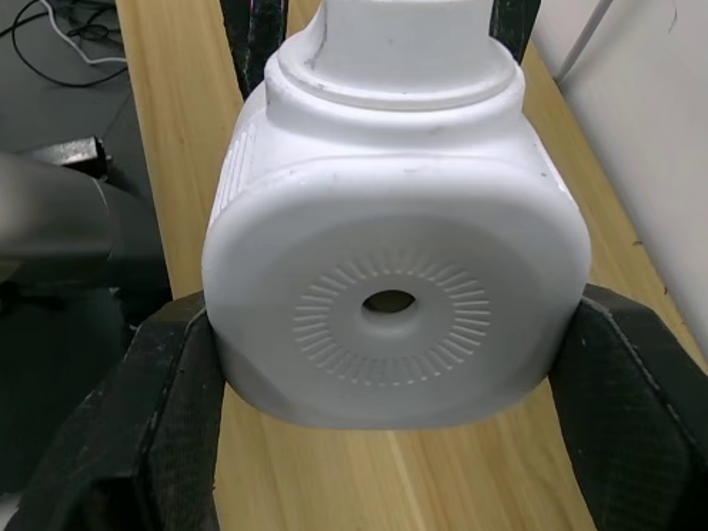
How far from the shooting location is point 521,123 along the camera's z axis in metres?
0.08

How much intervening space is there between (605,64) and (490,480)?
292 millimetres

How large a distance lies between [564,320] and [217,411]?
0.06m

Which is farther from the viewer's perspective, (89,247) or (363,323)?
(89,247)

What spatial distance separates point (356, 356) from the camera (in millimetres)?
89

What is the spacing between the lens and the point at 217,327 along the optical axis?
0.08 metres

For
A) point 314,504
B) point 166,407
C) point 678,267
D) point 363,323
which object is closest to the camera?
point 166,407

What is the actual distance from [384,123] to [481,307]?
0.03 m

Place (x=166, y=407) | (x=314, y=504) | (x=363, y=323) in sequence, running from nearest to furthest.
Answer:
(x=166, y=407) < (x=363, y=323) < (x=314, y=504)

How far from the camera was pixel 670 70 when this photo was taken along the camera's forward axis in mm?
343

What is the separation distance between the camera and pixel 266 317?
8.2 cm

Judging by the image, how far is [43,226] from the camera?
1.184ft

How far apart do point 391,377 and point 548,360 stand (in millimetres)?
25

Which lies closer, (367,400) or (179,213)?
(367,400)

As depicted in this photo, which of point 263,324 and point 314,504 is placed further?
point 314,504

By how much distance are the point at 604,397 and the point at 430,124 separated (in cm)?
4.3

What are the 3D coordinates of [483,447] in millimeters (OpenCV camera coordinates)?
(70, 98, 308)

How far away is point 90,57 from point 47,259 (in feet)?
3.17

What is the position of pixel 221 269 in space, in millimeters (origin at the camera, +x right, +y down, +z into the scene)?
(-18, 1, 76)

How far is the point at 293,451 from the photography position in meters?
0.30

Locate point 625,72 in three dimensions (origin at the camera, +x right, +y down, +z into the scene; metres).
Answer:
(0.185, -0.131, 0.377)

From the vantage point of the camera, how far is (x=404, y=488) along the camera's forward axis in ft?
0.97

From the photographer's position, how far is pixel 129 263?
43.4 centimetres
